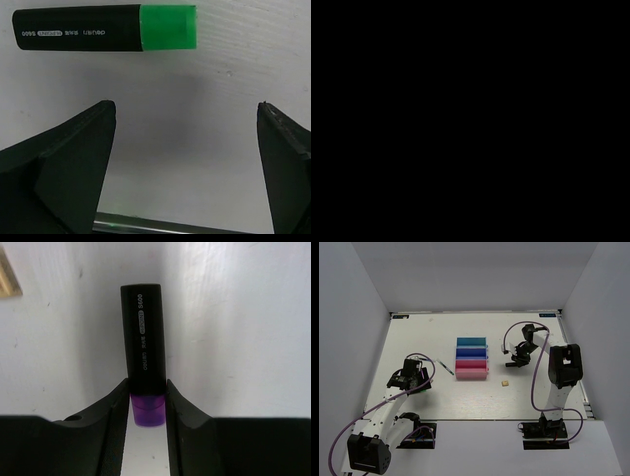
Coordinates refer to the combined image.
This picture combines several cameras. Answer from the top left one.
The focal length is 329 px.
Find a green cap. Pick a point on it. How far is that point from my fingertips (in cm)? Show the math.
Where the fingertips would meet: pixel (184, 109), depth: about 14.9 cm
Green cap: pixel (169, 27), depth: about 18.7 cm
Forward = object depth - fingertip depth = 18.7 - 14.9 = 3.8 cm
Right of the fingertips: about -1.0 cm
Down from the fingertips: about -4.2 cm
Total distance = sqrt(forward^2 + right^2 + down^2) = sqrt(3.8^2 + (-1.0)^2 + (-4.2)^2) = 5.8 cm
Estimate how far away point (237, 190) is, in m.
0.253
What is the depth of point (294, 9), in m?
0.202
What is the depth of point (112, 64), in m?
0.209
